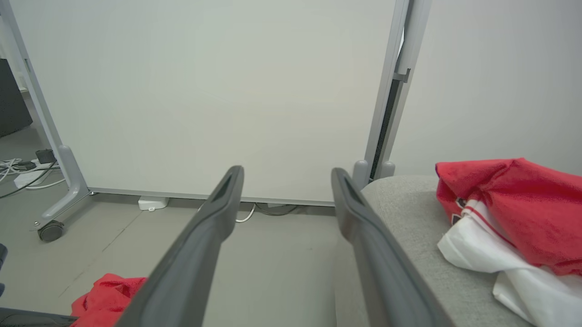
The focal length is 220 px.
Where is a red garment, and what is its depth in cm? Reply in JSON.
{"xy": [530, 194], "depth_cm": 18.5}
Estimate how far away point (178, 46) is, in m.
0.546
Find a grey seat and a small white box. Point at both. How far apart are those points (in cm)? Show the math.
Grey seat: at (401, 196), depth ≈ 33.9 cm
Small white box: at (150, 203), depth ≈ 79.4 cm
Gap in the image plane ≈ 67.5 cm
Depth gap = 79.4 - 33.9 = 45.5 cm
Straight-line distance = √(gap in the image plane² + depth gap²) = √(67.5² + 45.5²) = 81.4 cm
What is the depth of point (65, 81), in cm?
60.3
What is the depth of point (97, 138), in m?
0.683
